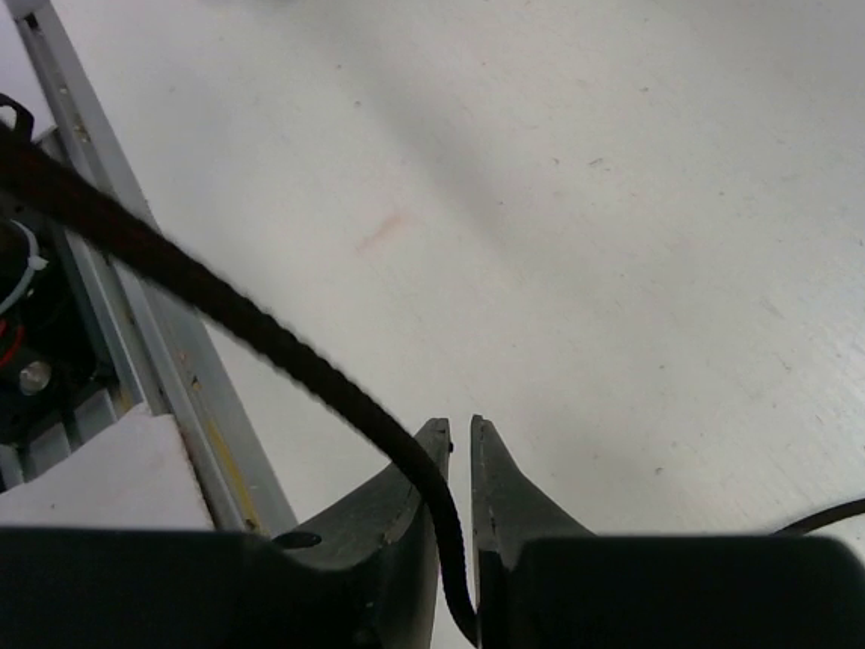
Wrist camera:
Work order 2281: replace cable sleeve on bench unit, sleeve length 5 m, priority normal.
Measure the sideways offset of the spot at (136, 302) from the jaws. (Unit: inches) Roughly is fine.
Left: 8 inches

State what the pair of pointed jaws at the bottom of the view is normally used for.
Gripping and picking up objects

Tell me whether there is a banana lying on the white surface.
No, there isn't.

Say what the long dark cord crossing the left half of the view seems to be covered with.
It seems to be covered in a braided or woven material.

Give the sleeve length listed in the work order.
5 m

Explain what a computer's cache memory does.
It keeps frequently used data close to the processor so it can be reached more quickly.

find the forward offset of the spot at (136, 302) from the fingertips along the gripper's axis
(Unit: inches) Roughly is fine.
6 inches

